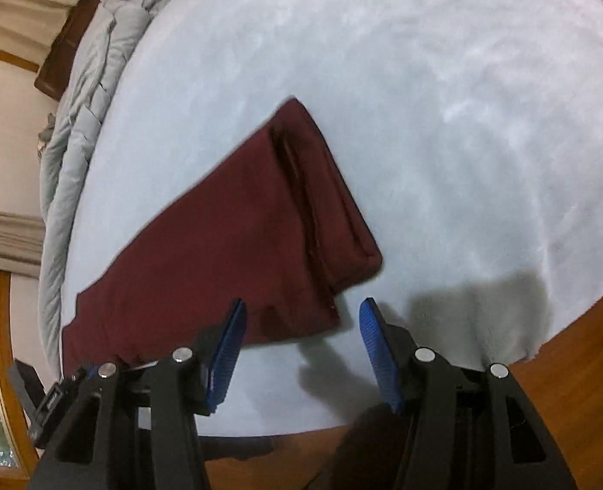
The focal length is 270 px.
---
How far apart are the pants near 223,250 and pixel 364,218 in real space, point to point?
10.7 centimetres
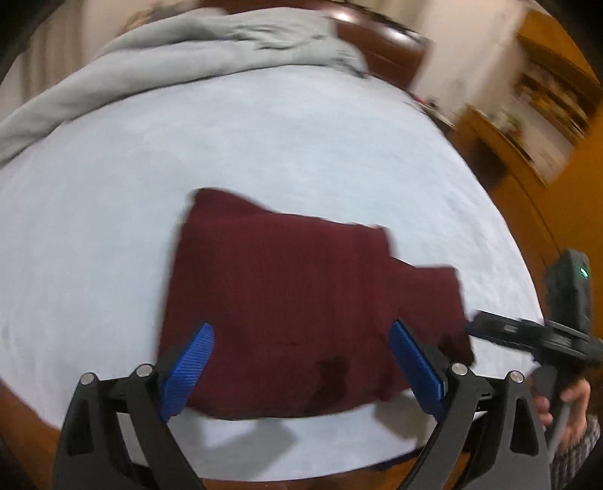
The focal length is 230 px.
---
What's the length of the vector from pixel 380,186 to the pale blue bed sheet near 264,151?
23.7 centimetres
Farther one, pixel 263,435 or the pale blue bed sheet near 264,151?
The pale blue bed sheet near 264,151
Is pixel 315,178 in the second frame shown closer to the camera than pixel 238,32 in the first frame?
No
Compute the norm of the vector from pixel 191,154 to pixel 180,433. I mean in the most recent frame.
37.7 centimetres
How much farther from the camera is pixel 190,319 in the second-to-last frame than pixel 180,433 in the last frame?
7.2 centimetres
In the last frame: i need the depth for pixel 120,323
16.9 centimetres
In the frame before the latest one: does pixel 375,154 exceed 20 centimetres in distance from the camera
No
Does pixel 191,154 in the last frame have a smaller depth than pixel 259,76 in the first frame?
No
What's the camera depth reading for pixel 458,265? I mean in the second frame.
37.5 centimetres
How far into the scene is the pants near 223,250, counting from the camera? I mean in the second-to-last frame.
19.6 centimetres
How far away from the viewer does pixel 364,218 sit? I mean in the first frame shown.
14.8 centimetres
